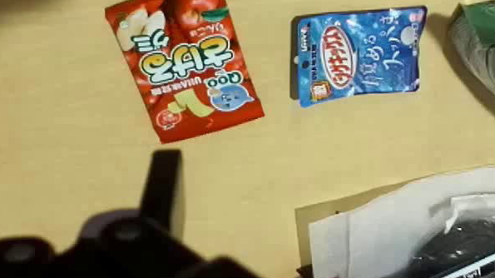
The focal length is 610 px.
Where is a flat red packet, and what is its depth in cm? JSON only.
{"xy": [185, 57], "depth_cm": 52.5}
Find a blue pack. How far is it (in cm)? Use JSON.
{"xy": [359, 55], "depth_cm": 55.0}
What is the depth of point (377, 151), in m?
0.619
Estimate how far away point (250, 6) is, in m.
0.516
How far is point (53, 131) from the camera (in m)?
0.557
